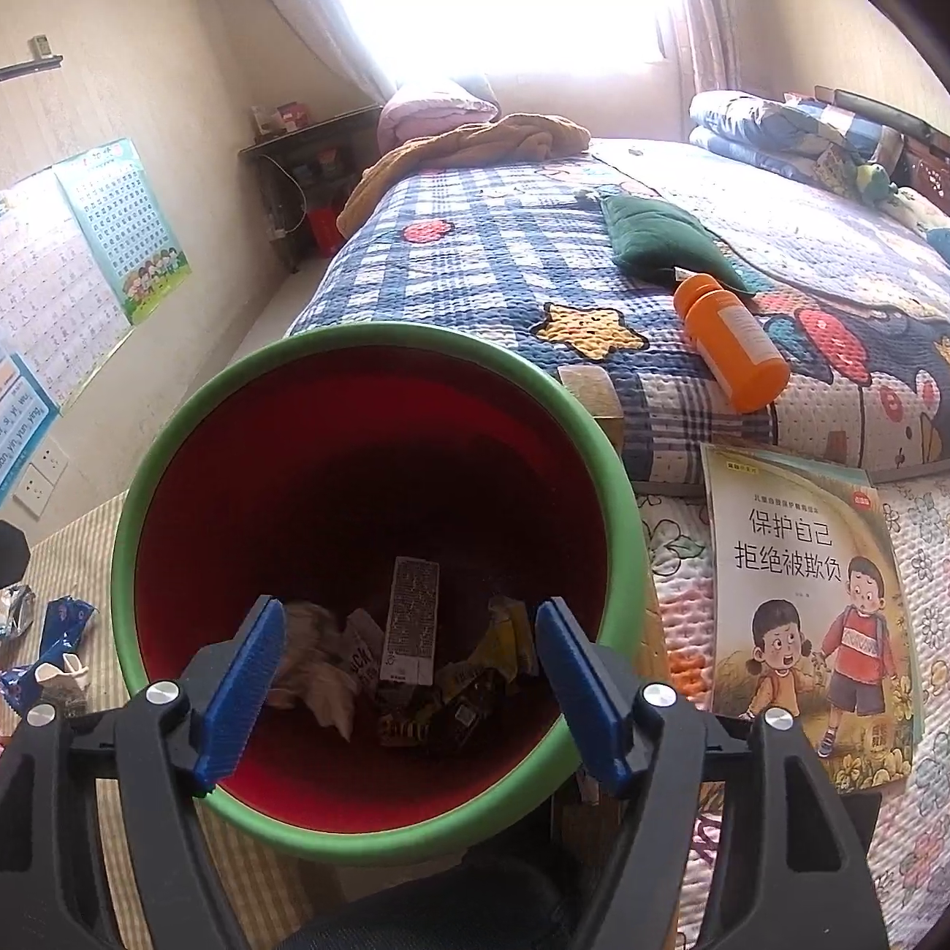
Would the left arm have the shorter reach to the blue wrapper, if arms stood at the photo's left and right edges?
yes
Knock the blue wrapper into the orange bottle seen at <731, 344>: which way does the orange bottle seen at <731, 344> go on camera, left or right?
right
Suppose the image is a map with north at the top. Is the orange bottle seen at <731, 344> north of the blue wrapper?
yes
